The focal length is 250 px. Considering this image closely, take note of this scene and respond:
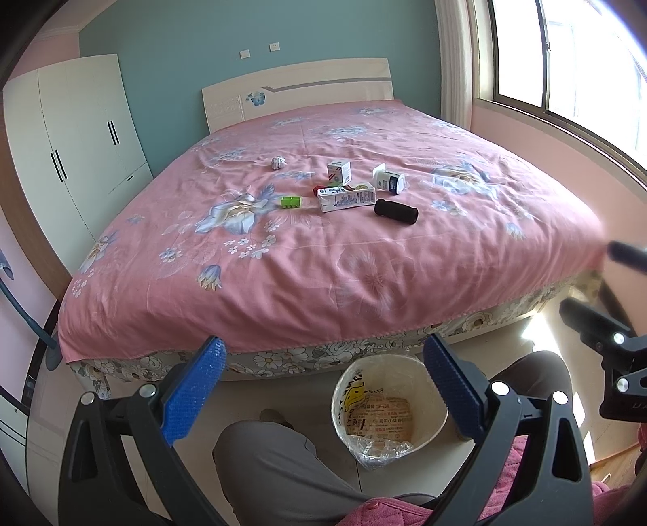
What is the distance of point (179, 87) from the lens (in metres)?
1.61

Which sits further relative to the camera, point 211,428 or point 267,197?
point 211,428

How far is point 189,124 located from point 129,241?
81.10 inches

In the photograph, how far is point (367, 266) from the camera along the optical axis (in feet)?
1.35

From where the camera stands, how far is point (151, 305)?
0.38m

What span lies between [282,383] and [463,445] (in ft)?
2.15

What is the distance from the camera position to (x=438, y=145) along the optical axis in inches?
31.94

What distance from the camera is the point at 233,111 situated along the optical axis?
1.86 metres

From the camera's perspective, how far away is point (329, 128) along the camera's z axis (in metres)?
1.18

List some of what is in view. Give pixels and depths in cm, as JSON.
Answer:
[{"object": "long white carton", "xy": [346, 200], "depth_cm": 50.7}, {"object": "bed", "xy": [364, 259], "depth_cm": 41.4}, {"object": "crumpled paper ball", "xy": [278, 162], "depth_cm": 75.6}, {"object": "waste bin", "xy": [344, 389], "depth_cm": 52.9}, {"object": "white bottle", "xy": [388, 179], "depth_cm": 52.2}, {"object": "black roll", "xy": [395, 211], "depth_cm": 45.4}]

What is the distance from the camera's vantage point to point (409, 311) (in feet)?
1.40

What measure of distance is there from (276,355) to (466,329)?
1.510 feet

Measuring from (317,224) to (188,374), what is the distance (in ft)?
1.38

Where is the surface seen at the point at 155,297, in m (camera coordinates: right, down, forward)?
(-0.324, 0.055, 0.387)

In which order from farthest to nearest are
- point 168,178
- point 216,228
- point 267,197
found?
point 168,178
point 267,197
point 216,228

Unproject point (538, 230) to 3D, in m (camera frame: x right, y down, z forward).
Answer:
(0.484, -0.087, 0.406)

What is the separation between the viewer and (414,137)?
0.91 m

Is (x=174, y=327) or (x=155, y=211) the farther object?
(x=155, y=211)
